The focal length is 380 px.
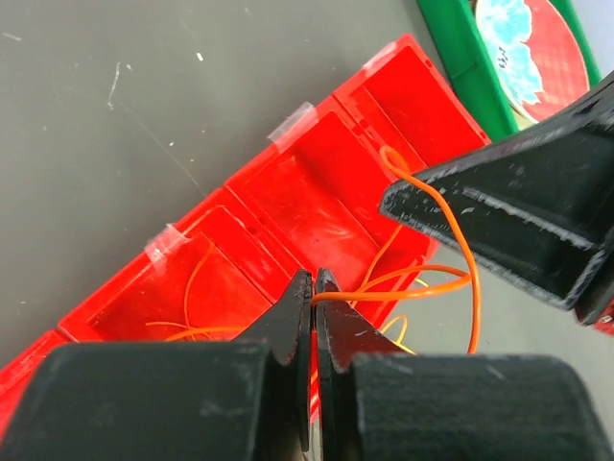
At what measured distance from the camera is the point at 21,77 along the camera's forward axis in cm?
27.3

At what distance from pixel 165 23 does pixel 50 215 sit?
193 mm

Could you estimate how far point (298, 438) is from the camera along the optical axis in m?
0.072

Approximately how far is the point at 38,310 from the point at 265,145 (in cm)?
21.9

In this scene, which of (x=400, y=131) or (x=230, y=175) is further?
(x=400, y=131)

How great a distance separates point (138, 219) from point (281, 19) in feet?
0.828

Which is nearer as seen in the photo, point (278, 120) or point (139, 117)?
point (139, 117)

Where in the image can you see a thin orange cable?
(423, 292)

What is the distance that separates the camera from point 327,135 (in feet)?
1.046

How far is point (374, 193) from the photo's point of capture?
33.5 cm

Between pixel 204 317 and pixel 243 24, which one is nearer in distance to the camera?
pixel 204 317

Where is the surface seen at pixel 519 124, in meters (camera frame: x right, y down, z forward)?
(0.257, -0.132, 0.460)

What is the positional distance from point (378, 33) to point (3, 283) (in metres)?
0.439

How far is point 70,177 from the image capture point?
275mm

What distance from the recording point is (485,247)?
0.151 meters

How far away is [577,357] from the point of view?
495mm

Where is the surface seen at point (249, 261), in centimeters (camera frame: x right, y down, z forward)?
(-4.7, 2.3, 28.6)

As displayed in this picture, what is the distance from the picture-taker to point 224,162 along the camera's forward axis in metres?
0.330
